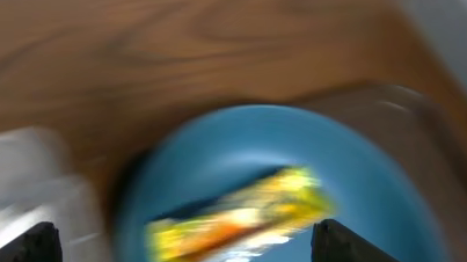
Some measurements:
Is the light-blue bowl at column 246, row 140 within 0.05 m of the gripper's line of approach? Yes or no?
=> No
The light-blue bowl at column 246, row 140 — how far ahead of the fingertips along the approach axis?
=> Roughly 18 cm
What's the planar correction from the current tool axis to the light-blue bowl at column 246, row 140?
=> 5 cm to the right; 8 cm down
